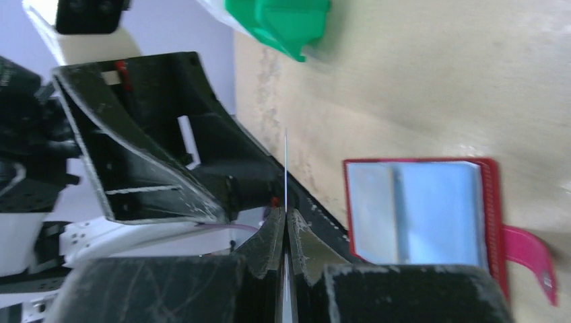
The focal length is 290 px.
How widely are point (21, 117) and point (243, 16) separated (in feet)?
0.842

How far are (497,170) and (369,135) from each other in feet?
0.382

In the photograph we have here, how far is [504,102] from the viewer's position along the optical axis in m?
0.164

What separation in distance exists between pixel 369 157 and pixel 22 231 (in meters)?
0.388

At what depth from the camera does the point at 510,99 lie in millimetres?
161

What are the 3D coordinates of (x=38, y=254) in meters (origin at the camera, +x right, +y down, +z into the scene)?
(-0.362, 0.127, 0.414)

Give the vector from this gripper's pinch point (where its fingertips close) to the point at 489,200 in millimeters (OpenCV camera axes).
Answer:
(122, -5, 26)

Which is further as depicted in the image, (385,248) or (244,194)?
(244,194)

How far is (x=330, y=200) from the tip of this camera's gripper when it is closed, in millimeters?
214

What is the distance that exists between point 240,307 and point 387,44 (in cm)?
24.8

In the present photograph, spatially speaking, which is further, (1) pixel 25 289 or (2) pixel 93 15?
(1) pixel 25 289

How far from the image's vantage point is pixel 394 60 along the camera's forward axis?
0.760 ft

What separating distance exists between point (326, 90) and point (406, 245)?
18.1 cm

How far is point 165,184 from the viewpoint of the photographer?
7.16 inches

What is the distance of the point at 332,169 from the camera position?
34.0cm

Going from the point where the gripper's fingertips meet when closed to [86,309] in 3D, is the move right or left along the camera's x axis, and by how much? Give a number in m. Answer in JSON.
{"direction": "left", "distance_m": 0.019}

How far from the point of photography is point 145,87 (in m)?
0.209

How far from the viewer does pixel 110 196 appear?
0.186 metres

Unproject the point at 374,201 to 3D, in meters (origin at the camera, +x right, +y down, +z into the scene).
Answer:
(0.076, 0.033, 0.266)

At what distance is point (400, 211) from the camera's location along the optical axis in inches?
9.47

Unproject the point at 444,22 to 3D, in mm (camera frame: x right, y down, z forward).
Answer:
(100, -93, 189)

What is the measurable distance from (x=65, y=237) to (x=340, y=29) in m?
0.480

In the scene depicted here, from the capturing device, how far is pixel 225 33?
2.116ft

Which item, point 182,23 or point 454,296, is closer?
point 454,296

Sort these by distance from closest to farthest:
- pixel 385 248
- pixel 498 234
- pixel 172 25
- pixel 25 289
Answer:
1. pixel 498 234
2. pixel 385 248
3. pixel 25 289
4. pixel 172 25

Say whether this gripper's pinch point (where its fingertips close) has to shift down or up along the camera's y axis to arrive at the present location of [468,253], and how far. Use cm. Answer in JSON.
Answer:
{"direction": "down", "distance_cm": 3.1}

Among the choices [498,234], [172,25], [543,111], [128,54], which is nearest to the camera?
[543,111]
